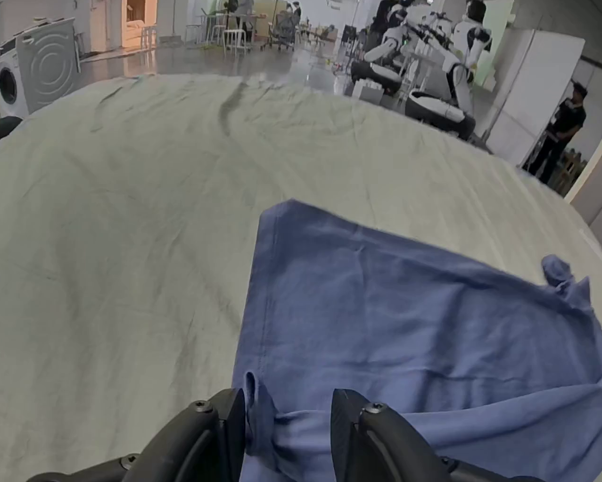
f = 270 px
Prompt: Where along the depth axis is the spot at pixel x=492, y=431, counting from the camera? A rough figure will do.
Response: 13 cm

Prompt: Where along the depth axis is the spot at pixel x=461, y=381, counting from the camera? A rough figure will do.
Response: 18 cm

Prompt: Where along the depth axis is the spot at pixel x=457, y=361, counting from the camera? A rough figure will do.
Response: 19 cm

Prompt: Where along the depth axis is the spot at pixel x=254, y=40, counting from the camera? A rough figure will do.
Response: 466 cm

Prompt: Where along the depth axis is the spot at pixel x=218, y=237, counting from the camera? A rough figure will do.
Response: 24 cm

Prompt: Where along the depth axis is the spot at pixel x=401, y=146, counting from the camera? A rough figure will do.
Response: 52 cm

